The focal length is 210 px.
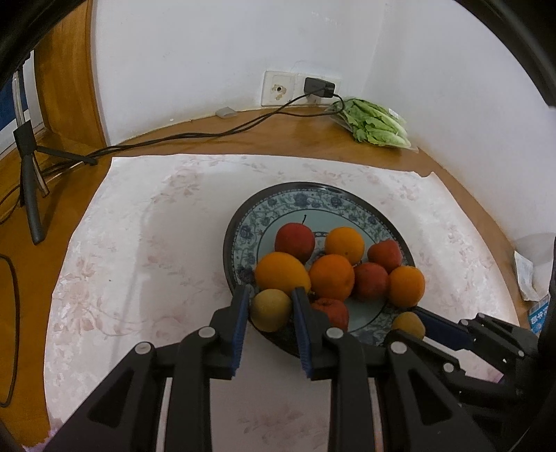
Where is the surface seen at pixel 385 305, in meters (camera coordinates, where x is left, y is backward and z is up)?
(-0.099, -0.154, -0.058)

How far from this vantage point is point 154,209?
7.51 inches

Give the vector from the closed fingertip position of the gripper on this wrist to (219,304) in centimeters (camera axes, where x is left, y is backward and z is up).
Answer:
(3.5, -1.4, -1.3)

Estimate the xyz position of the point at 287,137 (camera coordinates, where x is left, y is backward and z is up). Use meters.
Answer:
(-0.032, -0.340, 0.175)

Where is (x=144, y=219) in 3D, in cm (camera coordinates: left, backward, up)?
(12.1, -18.1, 1.8)

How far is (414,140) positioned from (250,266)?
2.186ft

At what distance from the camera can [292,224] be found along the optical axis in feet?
0.528

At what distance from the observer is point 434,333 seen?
0.107 metres

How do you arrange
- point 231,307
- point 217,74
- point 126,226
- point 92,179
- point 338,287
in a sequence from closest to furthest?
point 231,307 < point 338,287 < point 126,226 < point 92,179 < point 217,74

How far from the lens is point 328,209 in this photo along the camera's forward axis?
21.7 cm

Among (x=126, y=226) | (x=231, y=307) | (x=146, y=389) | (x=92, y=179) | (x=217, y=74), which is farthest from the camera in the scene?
(x=217, y=74)

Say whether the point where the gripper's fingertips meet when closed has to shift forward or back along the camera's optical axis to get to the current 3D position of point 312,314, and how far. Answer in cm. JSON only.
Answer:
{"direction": "back", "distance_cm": 3.8}

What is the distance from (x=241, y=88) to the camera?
1.175 ft

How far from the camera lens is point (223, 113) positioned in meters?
0.366

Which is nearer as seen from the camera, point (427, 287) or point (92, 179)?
point (427, 287)

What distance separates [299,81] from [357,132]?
0.638ft

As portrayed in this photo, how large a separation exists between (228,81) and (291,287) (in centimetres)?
40.5

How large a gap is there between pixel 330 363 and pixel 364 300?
3.70 inches

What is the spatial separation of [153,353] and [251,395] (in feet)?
0.261

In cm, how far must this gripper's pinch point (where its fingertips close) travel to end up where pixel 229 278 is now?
2.8

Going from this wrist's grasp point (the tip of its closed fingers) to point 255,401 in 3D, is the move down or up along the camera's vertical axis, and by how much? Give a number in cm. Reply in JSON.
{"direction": "down", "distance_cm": 6.9}

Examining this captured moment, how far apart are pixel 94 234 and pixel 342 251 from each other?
230 millimetres

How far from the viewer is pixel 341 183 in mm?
266

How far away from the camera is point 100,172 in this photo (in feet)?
0.747

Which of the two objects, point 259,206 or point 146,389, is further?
point 259,206

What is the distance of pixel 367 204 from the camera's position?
21.4 centimetres

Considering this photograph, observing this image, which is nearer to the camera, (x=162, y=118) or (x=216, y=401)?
(x=216, y=401)
